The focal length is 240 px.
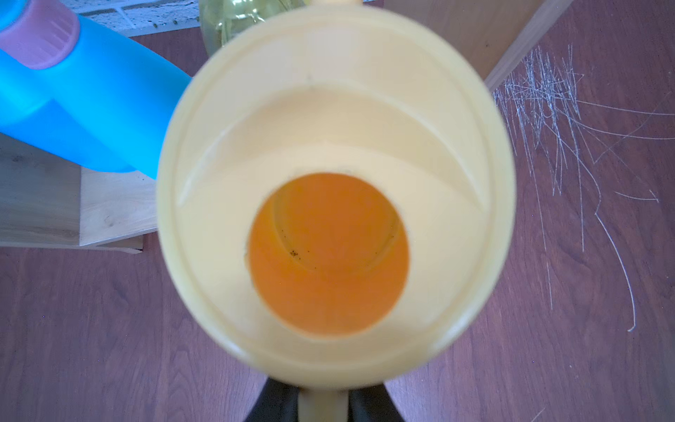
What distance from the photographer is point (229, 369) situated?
274 millimetres

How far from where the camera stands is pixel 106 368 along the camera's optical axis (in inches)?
11.37

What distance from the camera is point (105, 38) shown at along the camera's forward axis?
12.4 centimetres

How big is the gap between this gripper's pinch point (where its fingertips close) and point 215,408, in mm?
268

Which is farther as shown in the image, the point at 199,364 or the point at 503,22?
the point at 199,364

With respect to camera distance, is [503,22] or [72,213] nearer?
[503,22]

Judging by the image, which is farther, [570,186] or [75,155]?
[570,186]

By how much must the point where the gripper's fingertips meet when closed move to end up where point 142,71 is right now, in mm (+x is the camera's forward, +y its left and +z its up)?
(42, 107, 124)

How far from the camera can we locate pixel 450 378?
0.830 feet

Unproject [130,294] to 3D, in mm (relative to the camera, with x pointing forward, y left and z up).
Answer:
(304, 251, -105)

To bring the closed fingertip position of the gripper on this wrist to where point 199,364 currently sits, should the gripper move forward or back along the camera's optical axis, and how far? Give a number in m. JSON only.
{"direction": "forward", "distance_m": 0.184}

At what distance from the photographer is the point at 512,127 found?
0.296 m

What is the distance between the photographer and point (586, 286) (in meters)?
0.257

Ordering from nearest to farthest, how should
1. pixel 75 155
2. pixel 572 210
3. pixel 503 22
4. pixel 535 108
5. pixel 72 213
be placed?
pixel 503 22, pixel 75 155, pixel 72 213, pixel 572 210, pixel 535 108

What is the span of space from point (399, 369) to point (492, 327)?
26.9cm

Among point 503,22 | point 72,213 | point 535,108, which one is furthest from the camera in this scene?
point 535,108

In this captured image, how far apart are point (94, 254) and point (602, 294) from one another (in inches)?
24.20

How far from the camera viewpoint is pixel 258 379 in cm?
27.0

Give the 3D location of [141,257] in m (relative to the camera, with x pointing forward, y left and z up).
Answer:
(0.313, 0.242, -0.062)

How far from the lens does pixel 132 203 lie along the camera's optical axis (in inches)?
9.57

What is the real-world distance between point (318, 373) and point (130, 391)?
1.172ft

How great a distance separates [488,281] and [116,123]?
0.638 feet

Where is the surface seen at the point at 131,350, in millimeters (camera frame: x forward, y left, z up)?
(290, 238, -163)

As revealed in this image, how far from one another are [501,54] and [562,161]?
274mm

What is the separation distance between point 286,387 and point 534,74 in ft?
1.396

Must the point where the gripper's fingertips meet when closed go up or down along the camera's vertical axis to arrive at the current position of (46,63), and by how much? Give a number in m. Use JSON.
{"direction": "up", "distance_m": 0.114}

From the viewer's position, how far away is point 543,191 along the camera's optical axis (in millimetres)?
279
